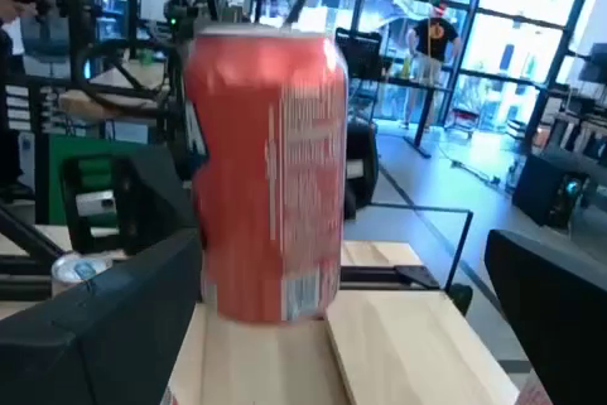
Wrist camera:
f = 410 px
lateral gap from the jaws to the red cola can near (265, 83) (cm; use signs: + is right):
-3
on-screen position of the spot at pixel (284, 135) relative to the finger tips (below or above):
above
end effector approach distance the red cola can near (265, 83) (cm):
4
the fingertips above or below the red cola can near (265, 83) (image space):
below
